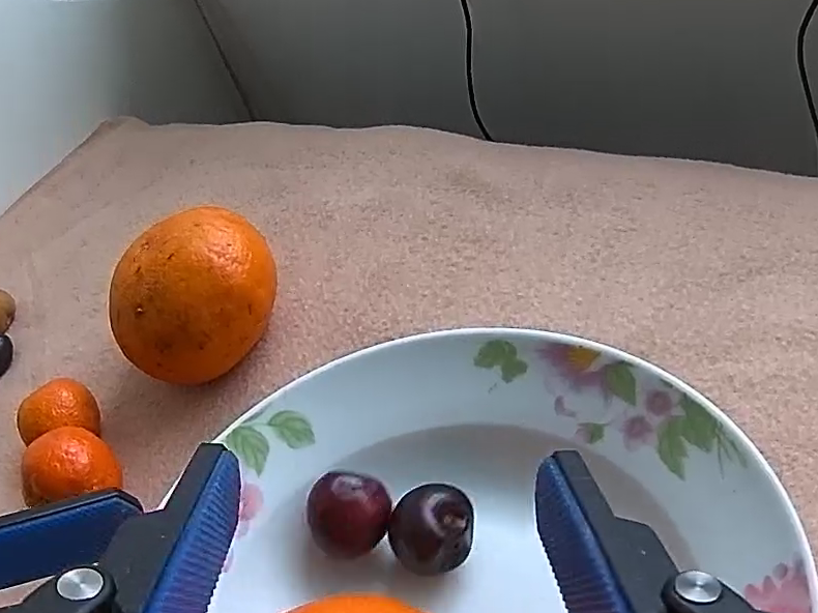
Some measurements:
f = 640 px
If you index the photo as a matrix with rows counted from the top, does the orange at x=191, y=296 sit in an earlier row than the dark cherry at x=432, y=521?
Answer: yes
To push the dark cherry at x=432, y=521 away from the orange at x=191, y=296, should I put my hand on the left or right side of the dark cherry at x=432, y=521, as seen from the camera?
Answer: left
If the picture were mirrored horizontally, on which side of the dark cherry at x=432, y=521 would the orange at x=191, y=296 show up, right or left?
Answer: right
